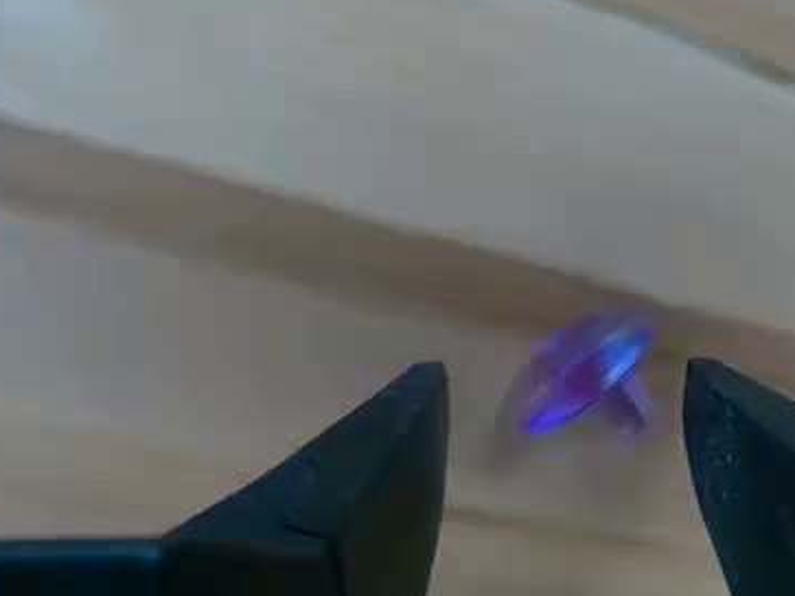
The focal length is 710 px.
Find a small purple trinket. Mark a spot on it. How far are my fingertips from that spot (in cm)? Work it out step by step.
Where the fingertips would meet: pixel (575, 390), depth ≈ 10.9 cm
Small purple trinket: pixel (579, 375), depth ≈ 11.6 cm
Ahead = object depth - fingertip depth = 11.6 - 10.9 = 0.7 cm
Right of the fingertips ≈ 0.1 cm
Down from the fingertips ≈ -0.1 cm
Straight-line distance = √(ahead² + right² + down²) = √(0.7² + 0.1² + (-0.1)²) = 0.7 cm
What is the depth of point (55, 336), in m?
0.104
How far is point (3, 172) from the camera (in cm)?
9.5
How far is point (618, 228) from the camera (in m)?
0.108
